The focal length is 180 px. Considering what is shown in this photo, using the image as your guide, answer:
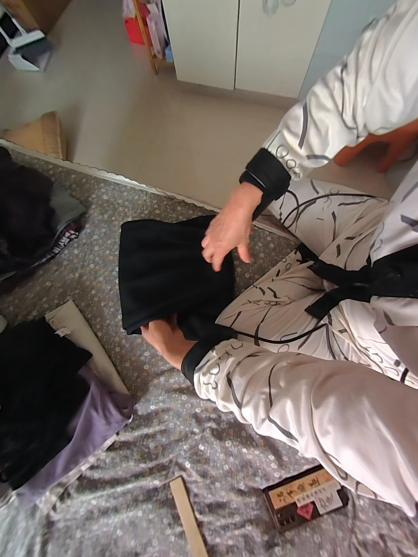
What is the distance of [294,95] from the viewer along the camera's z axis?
1.148 m

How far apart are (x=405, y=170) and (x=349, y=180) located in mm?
265

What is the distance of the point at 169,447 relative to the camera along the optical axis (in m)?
0.416

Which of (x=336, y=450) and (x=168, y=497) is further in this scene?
(x=168, y=497)

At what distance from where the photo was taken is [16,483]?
1.126ft

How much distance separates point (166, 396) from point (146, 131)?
1.883 metres

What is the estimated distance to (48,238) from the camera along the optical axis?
1.575 ft

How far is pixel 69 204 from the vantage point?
498 mm

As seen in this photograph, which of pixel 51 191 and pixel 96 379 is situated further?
pixel 51 191

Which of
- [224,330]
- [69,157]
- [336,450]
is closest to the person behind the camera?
[336,450]

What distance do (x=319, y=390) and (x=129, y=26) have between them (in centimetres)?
254.4

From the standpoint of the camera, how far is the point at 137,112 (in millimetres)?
1392

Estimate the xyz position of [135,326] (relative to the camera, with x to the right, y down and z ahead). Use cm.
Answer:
(-16.5, 10.8, 39.6)

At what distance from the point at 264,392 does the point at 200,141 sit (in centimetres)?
183.7

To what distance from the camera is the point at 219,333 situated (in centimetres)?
32.4

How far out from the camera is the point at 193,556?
0.389 metres

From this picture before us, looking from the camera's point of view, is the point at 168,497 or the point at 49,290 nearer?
the point at 168,497

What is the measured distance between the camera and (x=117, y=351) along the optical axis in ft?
1.527

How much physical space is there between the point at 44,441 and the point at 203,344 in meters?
0.398

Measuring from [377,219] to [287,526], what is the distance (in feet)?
2.296

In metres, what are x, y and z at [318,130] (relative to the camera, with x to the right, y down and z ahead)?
(0.151, -0.204, 0.244)

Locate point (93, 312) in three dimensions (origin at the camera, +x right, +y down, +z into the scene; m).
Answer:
(-0.319, 0.093, 0.489)

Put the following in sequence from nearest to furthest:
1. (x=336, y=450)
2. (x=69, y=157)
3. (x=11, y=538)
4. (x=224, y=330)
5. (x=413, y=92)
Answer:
(x=336, y=450)
(x=413, y=92)
(x=224, y=330)
(x=11, y=538)
(x=69, y=157)
